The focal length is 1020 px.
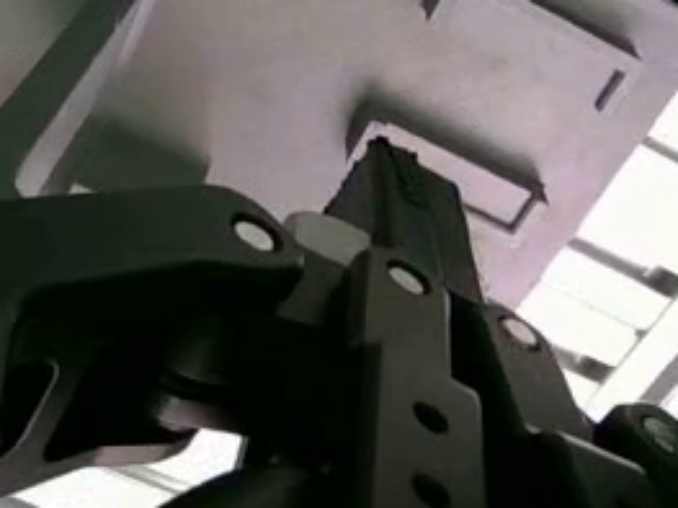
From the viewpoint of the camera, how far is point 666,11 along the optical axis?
0.25 metres

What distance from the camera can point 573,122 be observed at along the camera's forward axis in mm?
291

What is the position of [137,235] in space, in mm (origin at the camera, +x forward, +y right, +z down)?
(105, -21, -2)

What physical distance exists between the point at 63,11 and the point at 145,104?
34mm

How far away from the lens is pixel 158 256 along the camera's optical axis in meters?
0.10

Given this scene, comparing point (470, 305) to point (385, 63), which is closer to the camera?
point (470, 305)

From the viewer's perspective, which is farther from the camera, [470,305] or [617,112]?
[617,112]

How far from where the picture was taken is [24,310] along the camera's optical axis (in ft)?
0.29

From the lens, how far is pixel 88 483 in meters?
0.38

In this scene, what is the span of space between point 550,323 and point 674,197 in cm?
5.7

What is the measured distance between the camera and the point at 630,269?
0.33 metres

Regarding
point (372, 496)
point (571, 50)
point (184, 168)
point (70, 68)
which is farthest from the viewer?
point (184, 168)

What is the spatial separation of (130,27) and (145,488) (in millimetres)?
183

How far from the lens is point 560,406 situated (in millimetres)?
116

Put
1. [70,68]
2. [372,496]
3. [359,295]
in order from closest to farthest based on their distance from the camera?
[372,496] < [359,295] < [70,68]

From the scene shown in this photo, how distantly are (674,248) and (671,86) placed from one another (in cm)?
5.8

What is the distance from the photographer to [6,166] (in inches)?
6.81

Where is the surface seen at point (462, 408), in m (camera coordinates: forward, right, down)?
(0.100, 0.012, 0.015)

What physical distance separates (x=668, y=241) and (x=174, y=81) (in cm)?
15.9

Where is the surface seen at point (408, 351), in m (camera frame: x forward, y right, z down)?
(0.105, 0.007, 0.010)

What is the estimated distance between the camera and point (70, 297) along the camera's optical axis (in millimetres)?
95

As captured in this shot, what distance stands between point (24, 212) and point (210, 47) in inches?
7.53

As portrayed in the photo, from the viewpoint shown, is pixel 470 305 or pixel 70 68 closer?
pixel 470 305
